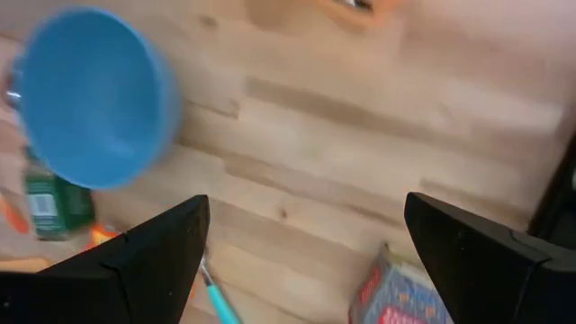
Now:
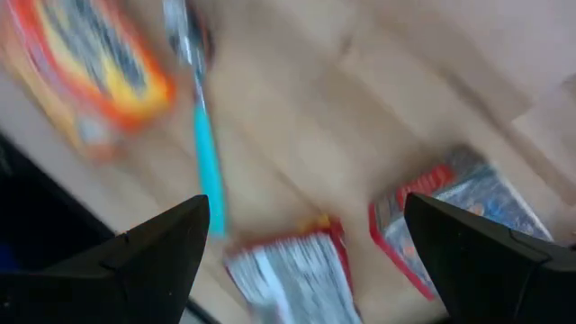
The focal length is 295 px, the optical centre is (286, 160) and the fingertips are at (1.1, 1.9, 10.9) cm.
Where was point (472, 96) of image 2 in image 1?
[372, 213]
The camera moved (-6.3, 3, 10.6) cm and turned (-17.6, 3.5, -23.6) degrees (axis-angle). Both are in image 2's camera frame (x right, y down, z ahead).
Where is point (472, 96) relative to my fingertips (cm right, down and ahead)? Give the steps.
In image 1: (372, 213)
Lens distortion: small
Without the rotation = (372, 213) rotated by (17.6, -3.5, 23.6) degrees = (342, 149)
Shift in x = 342 - 472 = -130 px
Pixels from centre = 342 - 286 = 56 px
Depth = (focal length * move right - pixels from centre * move ahead) / shift = (295 * (-6.3) - 56 * 10.6) / (-130) = (-1858.5 - 593.6) / (-130) = -2452.1 / (-130) = 18.9 cm
Right of the camera = (x - centre x) * depth / focal length = (472 - 286) * 18.9 / 295 = 11.9 cm
Down from the camera = (y - centre y) * depth / focal length = (96 - 160) * 18.9 / 295 = -4.1 cm
From the fingertips = (right, down, depth) - fingertips = (11.9, -4.1, 18.9) - (1.1, 1.9, 10.9) = (10.8, -6.0, 8.0) cm
Between the fingers? no
